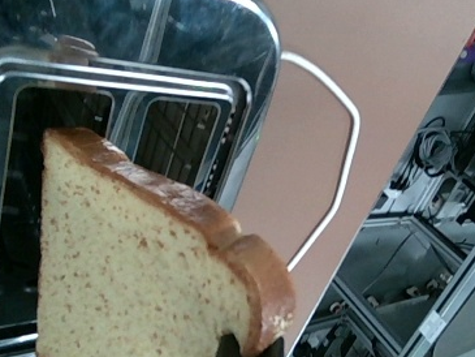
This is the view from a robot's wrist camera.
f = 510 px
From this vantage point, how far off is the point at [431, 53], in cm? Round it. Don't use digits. Fifty-nine centimetres.
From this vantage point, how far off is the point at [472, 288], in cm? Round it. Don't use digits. One hundred twenty-one centimetres.
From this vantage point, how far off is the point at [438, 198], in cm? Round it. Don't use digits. Two hundred twenty-six centimetres.
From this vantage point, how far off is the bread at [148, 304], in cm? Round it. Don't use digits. Eighteen centimetres.
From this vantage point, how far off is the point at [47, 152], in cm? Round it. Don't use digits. Twenty-one centimetres.
